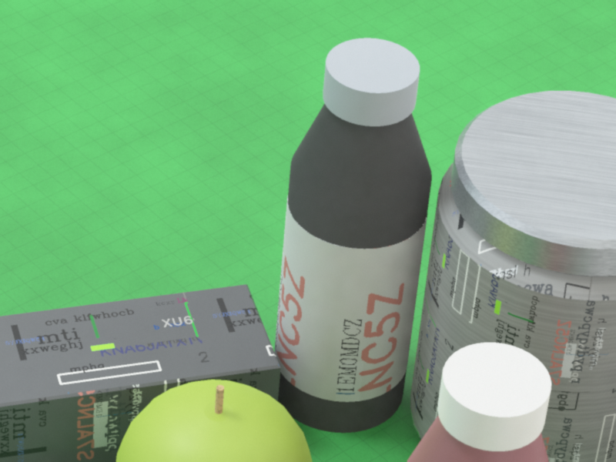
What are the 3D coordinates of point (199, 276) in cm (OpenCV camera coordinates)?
(-4.0, 1.7, 88.5)

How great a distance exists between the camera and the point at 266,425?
745 mm

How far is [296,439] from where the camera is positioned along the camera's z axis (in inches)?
29.61

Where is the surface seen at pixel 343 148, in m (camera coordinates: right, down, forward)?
(0.011, -0.026, 0.759)

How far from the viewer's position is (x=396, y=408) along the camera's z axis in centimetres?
83.5

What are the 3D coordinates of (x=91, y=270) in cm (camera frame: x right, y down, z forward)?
(-8.0, 1.5, 88.3)

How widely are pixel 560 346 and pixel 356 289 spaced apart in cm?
7.3

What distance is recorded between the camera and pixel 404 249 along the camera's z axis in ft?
2.56

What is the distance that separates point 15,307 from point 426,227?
164 mm

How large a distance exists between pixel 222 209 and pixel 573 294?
0.698ft

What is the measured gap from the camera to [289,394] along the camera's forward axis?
0.82m

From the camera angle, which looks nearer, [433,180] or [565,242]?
[565,242]

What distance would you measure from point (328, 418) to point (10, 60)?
0.25 meters

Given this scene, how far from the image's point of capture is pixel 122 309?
81.5cm

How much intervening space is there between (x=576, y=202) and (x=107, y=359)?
6.58 inches

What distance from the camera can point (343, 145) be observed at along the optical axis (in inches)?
29.86

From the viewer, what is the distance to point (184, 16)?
3.334 ft

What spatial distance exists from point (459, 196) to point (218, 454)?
0.11m

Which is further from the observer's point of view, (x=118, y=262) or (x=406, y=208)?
(x=118, y=262)

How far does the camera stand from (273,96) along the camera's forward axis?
3.202ft
